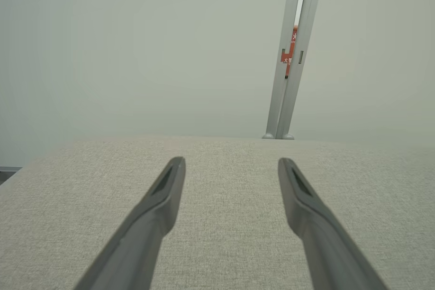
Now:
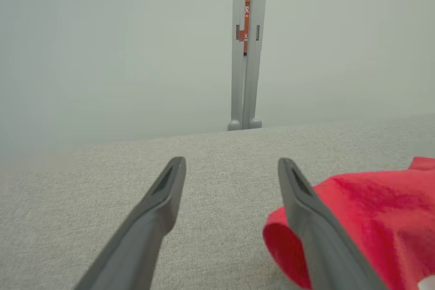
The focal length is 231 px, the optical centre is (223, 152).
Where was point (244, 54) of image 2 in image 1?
[286, 75]
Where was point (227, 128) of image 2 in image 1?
[261, 138]
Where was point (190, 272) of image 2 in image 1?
[231, 233]
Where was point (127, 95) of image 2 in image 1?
[177, 100]
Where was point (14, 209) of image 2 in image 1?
[92, 171]
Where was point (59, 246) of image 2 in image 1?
[129, 200]
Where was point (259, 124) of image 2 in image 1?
[292, 139]
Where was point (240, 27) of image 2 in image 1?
[286, 51]
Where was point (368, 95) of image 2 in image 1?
[403, 126]
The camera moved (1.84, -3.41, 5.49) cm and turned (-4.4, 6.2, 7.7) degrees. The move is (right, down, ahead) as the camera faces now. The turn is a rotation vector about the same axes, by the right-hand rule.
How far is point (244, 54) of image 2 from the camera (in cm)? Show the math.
In image 1: (286, 75)
Lens distortion: small
Corrected for the turn = (286, 75) rotated by (4.4, -6.2, -7.7) degrees = (249, 50)
Shift in x = 249 - 244 = 5 px, too small to triangulate
Estimated depth ~ 61.7 cm
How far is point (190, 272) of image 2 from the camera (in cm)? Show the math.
In image 1: (231, 233)
Lens distortion: small
Corrected for the turn = (231, 233) rotated by (4.4, -6.2, -7.7) degrees = (216, 213)
Shift in y = 213 - 272 = -59 px
Pixels from centre = 213 - 152 = 61 px
Depth = (focal length * move down - pixels from centre * move ahead) / shift = (231 * (-3.41) - 61 * 5.49) / (-59) = (-787.71 - 334.89) / (-59) = -1122.6 / (-59) = 19.0 cm
